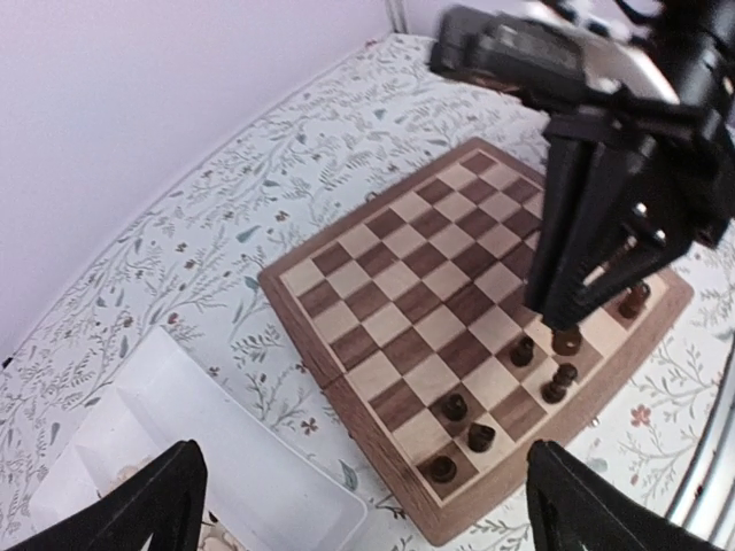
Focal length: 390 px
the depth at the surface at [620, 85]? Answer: Roughly 0.127 metres.
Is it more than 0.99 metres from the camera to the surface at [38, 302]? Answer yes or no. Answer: No.
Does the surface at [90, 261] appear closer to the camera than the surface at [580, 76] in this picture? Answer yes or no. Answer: No.
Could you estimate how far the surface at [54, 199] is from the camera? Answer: Roughly 0.444 metres.
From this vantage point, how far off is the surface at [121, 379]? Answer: Roughly 0.324 metres.
